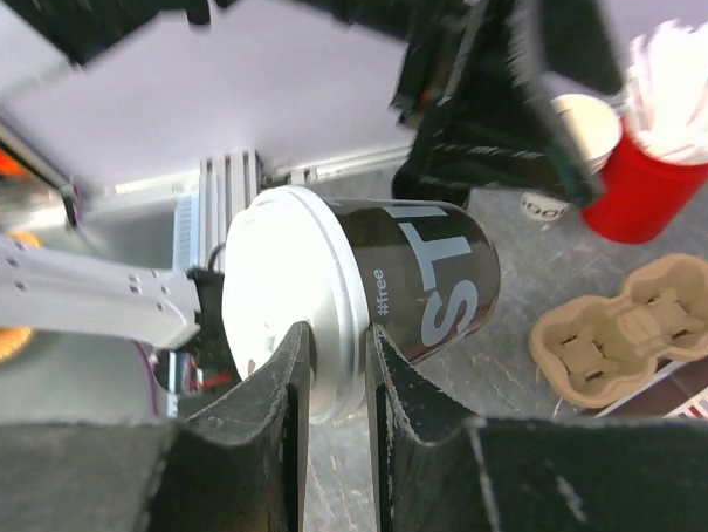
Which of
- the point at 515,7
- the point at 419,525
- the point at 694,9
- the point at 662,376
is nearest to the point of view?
the point at 419,525

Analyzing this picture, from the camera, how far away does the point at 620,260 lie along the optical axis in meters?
0.562

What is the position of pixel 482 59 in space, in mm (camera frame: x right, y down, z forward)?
(48, -76, 170)

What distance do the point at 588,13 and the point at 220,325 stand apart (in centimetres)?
37.5

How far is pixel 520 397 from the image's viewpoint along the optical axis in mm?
508

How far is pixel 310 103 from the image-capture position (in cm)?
65.0

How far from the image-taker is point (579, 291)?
0.552 m

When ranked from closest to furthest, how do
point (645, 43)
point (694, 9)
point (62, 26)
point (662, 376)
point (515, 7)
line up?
1. point (515, 7)
2. point (62, 26)
3. point (645, 43)
4. point (662, 376)
5. point (694, 9)

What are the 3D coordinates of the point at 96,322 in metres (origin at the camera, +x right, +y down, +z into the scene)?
(-0.210, 0.046, 0.368)

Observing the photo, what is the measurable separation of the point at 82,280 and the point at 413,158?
0.285m

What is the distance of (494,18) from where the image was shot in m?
0.161

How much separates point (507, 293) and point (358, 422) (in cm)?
23.7

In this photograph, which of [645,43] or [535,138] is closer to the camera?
[535,138]

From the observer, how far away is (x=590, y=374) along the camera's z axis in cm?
49.2

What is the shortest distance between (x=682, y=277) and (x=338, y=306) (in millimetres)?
518

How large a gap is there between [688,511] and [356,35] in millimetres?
615

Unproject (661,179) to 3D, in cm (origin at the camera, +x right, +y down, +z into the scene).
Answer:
(30.8, -8.6, 46.0)

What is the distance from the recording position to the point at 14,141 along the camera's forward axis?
604 millimetres

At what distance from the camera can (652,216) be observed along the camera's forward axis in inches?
20.33

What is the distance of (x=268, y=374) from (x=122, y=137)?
2.205ft

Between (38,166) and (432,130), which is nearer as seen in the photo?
(432,130)

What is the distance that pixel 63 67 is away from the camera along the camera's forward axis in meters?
0.187

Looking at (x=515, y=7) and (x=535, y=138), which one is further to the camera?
(x=535, y=138)
